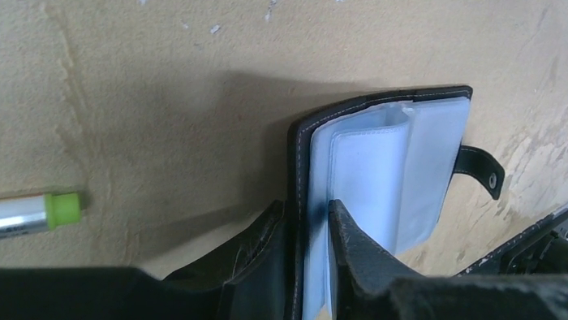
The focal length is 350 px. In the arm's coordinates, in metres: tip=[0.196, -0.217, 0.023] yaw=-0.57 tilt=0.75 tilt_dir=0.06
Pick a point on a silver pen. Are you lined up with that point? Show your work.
Silver pen: pixel (23, 216)
Spot straight below the gripper: (309, 207)
Error right in the picture ≈ -0.088 m
Error up in the picture ≈ 0.028 m (measured in the arm's xy plane; from this camera angle, the point appears below the landing spot)
Picture right, in the arm's axes = (cos(yaw), sin(yaw)) = (cos(-0.57), sin(-0.57)) = (0.842, -0.540)
Picture up, in the arm's axes = (-sin(yaw), cos(yaw)) = (0.540, 0.842)
Move = error right · picture right + error up · picture up = -0.088 · (0.842, -0.540) + 0.028 · (0.540, 0.842) = (-0.059, 0.071) m
Goal = tip + move = (0.196, -0.217) + (-0.059, 0.071) = (0.137, -0.146) m
Distance to move = √((-0.059)² + 0.071²) = 0.092 m
Lined up (within 0.02 m)? 0.092 ≥ 0.02, so no
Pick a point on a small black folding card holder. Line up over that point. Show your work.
Small black folding card holder: pixel (384, 169)
Spot straight below the gripper: (309, 207)
Error right in the picture ≈ 0.046 m
Error up in the picture ≈ 0.004 m
Picture right, in the arm's axes = (cos(yaw), sin(yaw)) = (cos(-0.57), sin(-0.57)) = (0.842, -0.540)
Picture up, in the arm's axes = (-sin(yaw), cos(yaw)) = (0.540, 0.842)
Move = error right · picture right + error up · picture up = 0.046 · (0.842, -0.540) + 0.004 · (0.540, 0.842) = (0.041, -0.021) m
Goal = tip + move = (0.196, -0.217) + (0.041, -0.021) = (0.237, -0.238) m
Distance to move = √(0.041² + (-0.021)²) = 0.046 m
Lined up before moving (within 0.02 m)? 0.046 ≥ 0.02, so no
